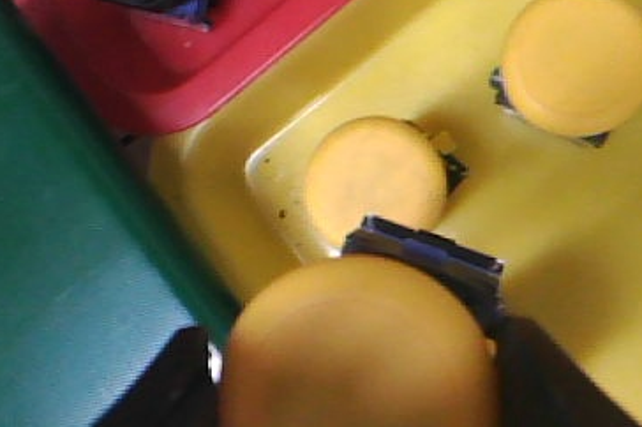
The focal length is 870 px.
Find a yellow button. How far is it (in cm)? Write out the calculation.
Pixel: (581, 59)
Edge pixels: (523, 116), (632, 7)
Span in pixels = √((632 − 523)² + (116 − 7)²) = 154 px
True span ≈ 3.8 cm
Distance from the camera = focal length × true span / span in pixels = 870 × 3.8 / 154 = 21.5 cm
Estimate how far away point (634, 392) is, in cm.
28.6
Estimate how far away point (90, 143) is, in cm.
25.5
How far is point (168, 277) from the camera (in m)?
0.247
